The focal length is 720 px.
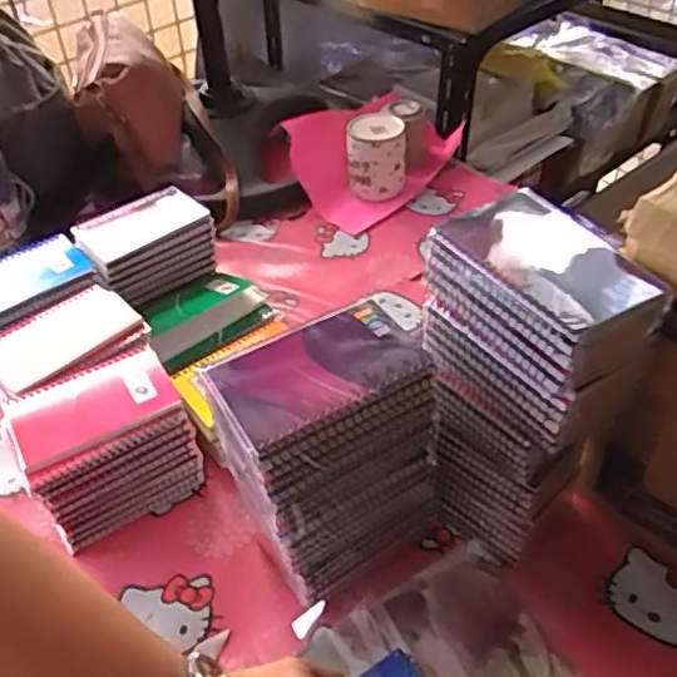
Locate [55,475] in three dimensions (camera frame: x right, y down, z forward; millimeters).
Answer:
(-223, 108, 567)

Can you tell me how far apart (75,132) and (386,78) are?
0.646 metres

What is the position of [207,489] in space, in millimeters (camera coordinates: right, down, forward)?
(-123, 142, 676)

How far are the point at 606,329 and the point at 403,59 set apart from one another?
1.232m

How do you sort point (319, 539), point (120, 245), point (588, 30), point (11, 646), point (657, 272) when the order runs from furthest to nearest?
1. point (588, 30)
2. point (120, 245)
3. point (319, 539)
4. point (657, 272)
5. point (11, 646)

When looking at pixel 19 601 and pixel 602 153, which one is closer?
pixel 19 601

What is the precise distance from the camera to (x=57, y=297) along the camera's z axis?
0.708 metres

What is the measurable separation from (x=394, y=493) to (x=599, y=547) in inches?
7.82

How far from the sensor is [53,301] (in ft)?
2.317

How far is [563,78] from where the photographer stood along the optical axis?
4.415ft

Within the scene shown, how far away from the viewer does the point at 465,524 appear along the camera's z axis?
0.626 m

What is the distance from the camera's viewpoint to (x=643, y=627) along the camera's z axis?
0.566 meters

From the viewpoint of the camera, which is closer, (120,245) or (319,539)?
(319,539)

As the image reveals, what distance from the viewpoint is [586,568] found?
60.2cm

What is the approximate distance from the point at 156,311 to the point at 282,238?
0.840 feet

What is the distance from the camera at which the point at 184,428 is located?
2.063 feet

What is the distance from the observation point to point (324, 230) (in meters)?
0.965

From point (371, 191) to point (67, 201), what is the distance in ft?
1.363

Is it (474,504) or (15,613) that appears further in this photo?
(474,504)

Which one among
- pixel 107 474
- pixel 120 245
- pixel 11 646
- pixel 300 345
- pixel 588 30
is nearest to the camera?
pixel 11 646

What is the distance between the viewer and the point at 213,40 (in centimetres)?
102.3

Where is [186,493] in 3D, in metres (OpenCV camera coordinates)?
(-0.143, 0.145, 0.674)

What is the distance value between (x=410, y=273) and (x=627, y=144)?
0.874m
